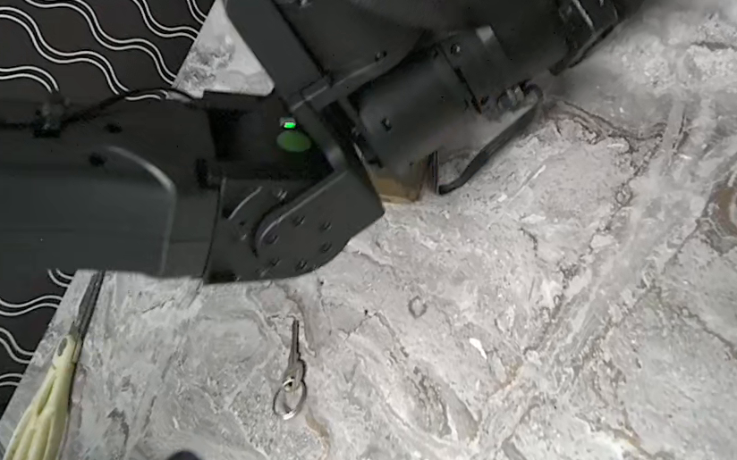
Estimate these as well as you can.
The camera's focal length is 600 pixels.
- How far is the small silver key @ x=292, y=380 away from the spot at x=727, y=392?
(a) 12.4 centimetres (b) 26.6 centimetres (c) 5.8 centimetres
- b
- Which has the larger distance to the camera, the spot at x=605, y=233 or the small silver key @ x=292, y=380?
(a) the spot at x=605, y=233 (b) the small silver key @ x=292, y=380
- b
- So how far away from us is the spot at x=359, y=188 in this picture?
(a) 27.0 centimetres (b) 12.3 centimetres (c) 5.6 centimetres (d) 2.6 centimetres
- a
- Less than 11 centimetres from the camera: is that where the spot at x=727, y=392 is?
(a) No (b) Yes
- a
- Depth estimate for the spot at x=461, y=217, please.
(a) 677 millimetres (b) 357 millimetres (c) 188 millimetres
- b
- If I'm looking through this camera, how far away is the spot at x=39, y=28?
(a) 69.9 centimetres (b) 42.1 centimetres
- a
